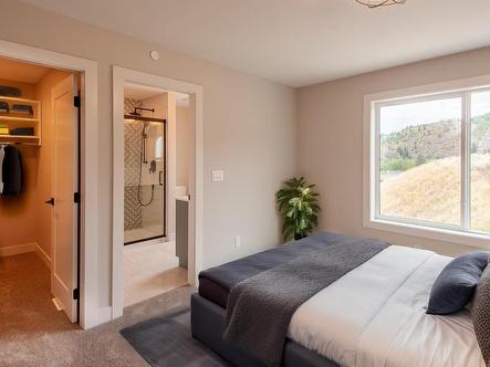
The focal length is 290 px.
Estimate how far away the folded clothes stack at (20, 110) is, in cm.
404.7
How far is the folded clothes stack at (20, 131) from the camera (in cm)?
405.9
